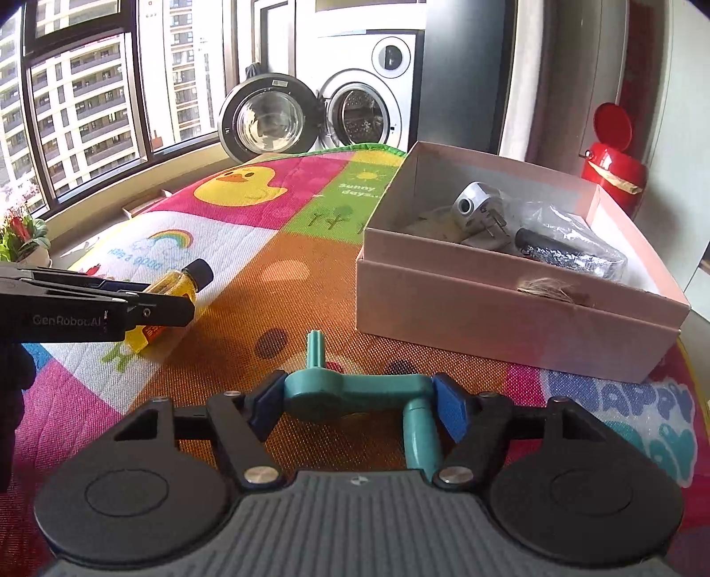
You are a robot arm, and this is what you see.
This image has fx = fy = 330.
### The stubby peg @ (359,393) is less than 200 mm from camera, true? Answer yes or no.
Yes.

### Which lies at a shorter distance from the camera: the black cylinder @ (550,242) or the open pink cardboard box @ (510,302)?
The open pink cardboard box.

### Report the depth value at the silver-white plug adapter @ (481,213).
238 mm.

### What's the depth of point (205,114) in this frame?
1913 mm.

### Okay, how far behind point (546,85) does point (275,65) sit?
679 mm.

### depth of point (206,65)
1692 mm.

### From this vantage point, how far off is point (235,65)?
1683 mm.

### camera distance: point (77,352) less than point (370,32)? Answer yes or no.
Yes.

